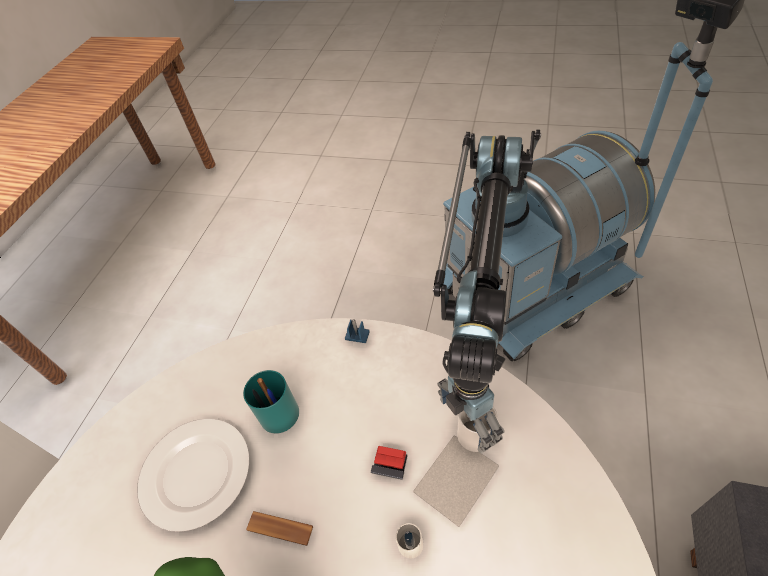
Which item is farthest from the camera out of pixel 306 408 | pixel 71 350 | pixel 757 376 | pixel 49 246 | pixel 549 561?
pixel 49 246

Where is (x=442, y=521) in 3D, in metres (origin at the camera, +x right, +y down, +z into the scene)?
(0.123, 0.490, 1.081)

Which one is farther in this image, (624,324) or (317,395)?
(624,324)

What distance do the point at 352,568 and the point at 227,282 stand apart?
1846 mm

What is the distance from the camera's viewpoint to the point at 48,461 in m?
1.474

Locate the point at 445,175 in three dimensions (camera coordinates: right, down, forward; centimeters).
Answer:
(35.7, -65.3, 298.8)

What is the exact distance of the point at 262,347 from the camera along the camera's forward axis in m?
1.413

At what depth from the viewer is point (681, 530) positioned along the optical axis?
170.0cm

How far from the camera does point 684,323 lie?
219.7cm

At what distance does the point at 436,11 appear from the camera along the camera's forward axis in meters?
4.385

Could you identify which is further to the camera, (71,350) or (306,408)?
(71,350)

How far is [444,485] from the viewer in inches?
44.16

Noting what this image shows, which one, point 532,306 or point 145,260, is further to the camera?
point 145,260

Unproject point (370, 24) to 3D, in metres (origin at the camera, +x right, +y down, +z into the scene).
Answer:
(-0.114, -2.231, 4.358)

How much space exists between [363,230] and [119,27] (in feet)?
7.922

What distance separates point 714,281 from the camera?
231.9cm

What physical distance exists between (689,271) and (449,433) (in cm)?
176.2

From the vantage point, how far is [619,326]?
7.286 feet

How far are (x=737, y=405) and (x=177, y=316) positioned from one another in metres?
2.434

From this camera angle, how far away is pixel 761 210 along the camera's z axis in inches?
100.82

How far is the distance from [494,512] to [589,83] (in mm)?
3203

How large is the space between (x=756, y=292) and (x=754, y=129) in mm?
1270

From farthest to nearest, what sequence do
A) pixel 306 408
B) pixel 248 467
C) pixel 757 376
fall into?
pixel 757 376 > pixel 306 408 > pixel 248 467
